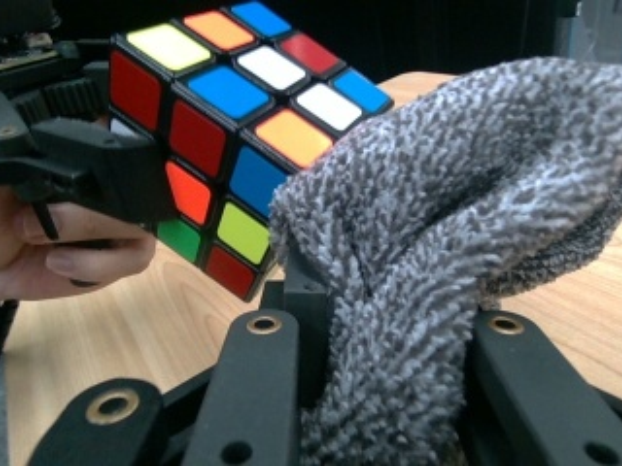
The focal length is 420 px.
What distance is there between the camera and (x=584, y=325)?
0.705ft

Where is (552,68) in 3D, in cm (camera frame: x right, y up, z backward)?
(4.3, 2.9, -7.3)

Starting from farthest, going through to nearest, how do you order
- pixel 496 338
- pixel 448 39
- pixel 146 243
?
pixel 448 39 > pixel 146 243 > pixel 496 338

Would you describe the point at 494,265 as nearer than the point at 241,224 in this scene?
Yes

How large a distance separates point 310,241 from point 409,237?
0.02m

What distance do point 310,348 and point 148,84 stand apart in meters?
0.07

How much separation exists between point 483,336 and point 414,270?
1.6 cm

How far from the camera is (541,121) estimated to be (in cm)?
7.2

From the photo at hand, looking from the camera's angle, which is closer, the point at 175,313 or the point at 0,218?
the point at 0,218

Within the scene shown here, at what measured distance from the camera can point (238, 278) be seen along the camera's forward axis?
12.8cm

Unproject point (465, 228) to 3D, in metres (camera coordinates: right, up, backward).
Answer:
(0.027, 0.001, -0.073)

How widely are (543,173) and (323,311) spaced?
1.79 inches

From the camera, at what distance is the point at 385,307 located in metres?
0.07

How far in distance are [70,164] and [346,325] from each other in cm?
9.0

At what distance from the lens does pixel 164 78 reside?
0.320 feet

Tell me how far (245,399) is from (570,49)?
1737 mm

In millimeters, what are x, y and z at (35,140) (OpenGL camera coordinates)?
(-77, 26, -121)

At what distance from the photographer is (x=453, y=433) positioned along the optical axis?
0.07 m

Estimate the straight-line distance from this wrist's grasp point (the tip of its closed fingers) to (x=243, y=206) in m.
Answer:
0.03

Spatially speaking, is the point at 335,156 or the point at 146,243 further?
the point at 146,243

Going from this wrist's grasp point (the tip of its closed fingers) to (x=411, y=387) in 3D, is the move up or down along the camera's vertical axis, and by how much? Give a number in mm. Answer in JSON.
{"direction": "down", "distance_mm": 18}

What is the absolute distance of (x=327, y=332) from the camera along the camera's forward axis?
0.256 feet

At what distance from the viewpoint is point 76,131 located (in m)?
0.12

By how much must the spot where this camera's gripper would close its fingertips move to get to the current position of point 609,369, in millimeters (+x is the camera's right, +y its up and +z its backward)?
(128, -56, -80)

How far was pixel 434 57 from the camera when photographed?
1.41 metres

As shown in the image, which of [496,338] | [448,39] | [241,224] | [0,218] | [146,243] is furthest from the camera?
[448,39]

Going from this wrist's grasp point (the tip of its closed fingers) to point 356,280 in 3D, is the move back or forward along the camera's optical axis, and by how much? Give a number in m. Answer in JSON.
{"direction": "back", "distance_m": 0.033}
